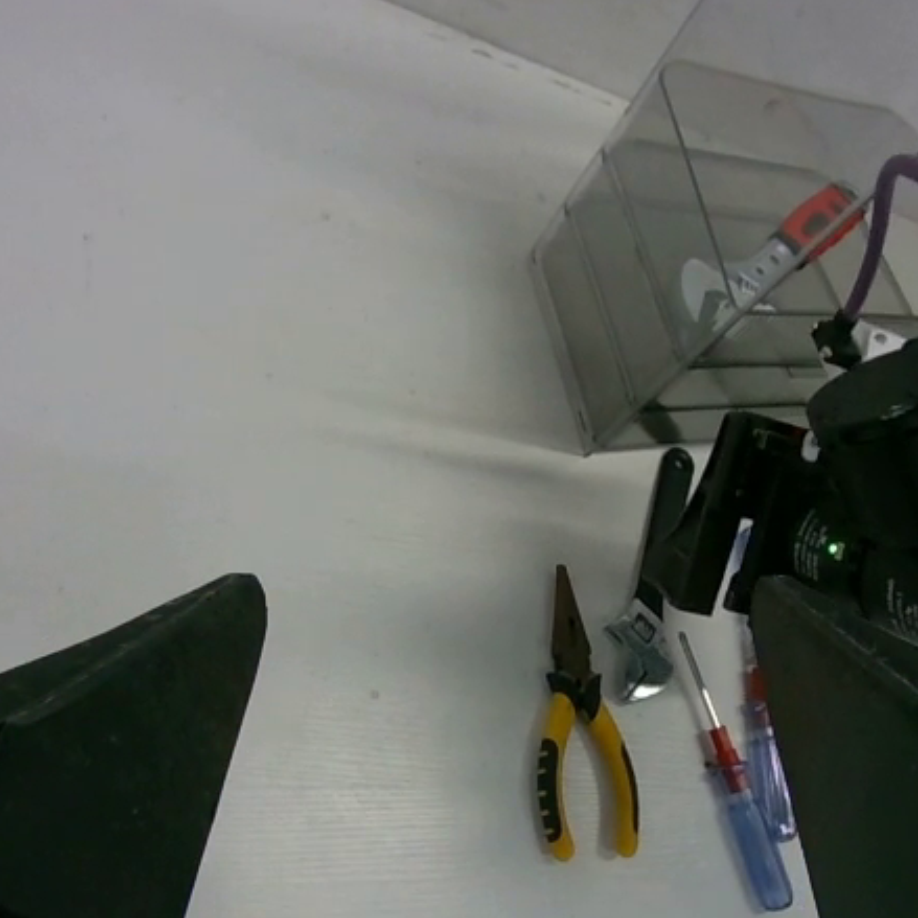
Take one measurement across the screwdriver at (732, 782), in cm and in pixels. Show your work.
True span ~ 16.2 cm
Edge pixels: (679, 635), (779, 908)
Span in the image = sqrt((779 - 679)**2 + (908 - 635)**2) = 291 px
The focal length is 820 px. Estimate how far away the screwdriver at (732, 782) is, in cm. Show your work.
Distance from the camera = focal length * true span / span in the image = 820 * 16.2 / 291 = 45.6 cm
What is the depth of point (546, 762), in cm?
42.7
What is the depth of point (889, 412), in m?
0.274
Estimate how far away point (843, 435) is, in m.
0.287
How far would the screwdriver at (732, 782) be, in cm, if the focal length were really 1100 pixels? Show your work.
Distance from the camera = focal length * true span / span in the image = 1100 * 16.2 / 291 = 61.2 cm
